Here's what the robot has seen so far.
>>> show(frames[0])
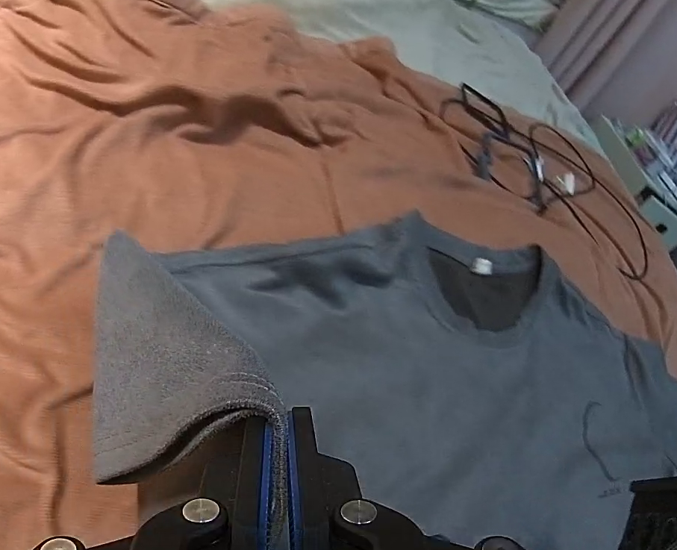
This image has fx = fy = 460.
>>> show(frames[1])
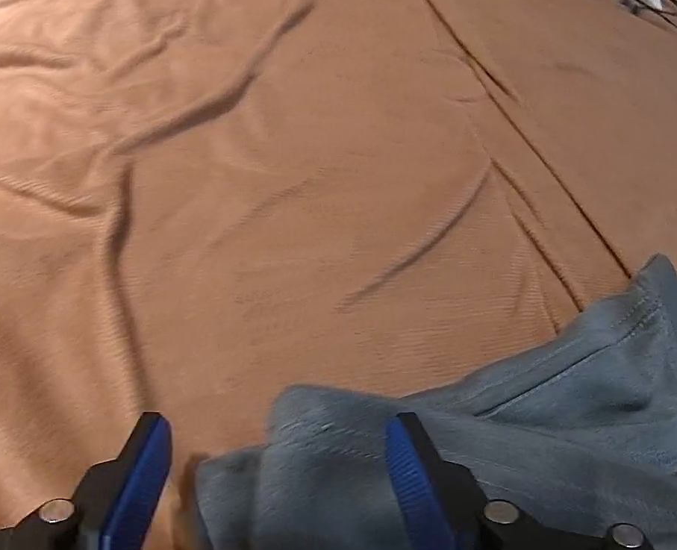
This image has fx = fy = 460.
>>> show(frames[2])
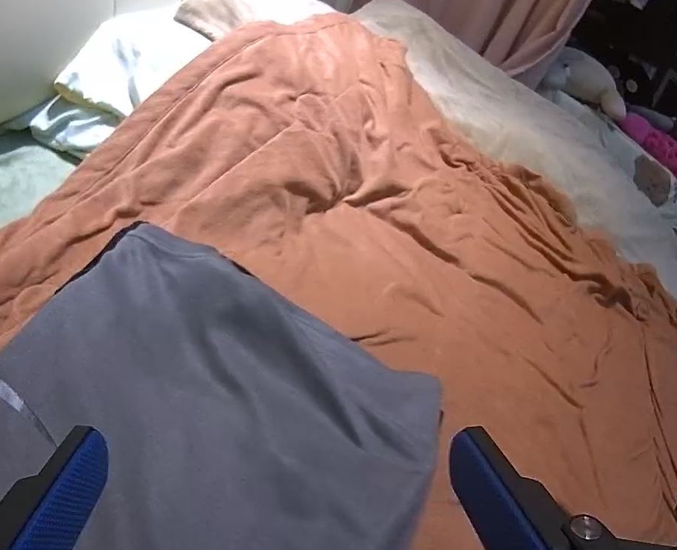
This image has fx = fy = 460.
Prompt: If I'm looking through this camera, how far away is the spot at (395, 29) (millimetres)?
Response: 1011 mm.

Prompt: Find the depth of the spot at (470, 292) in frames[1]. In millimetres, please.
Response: 177 mm.

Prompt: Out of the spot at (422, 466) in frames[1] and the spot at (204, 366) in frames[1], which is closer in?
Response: The spot at (422, 466) in frames[1].

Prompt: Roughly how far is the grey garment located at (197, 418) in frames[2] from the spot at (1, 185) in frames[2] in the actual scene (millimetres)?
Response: 377 mm.

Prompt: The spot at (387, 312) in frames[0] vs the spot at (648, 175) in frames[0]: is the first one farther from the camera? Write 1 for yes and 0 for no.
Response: 0

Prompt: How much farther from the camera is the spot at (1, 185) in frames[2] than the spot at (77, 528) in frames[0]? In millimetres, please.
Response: 215 mm.

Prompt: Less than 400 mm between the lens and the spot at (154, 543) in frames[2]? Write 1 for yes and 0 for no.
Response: 1

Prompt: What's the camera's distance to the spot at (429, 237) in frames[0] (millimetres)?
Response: 385 mm.

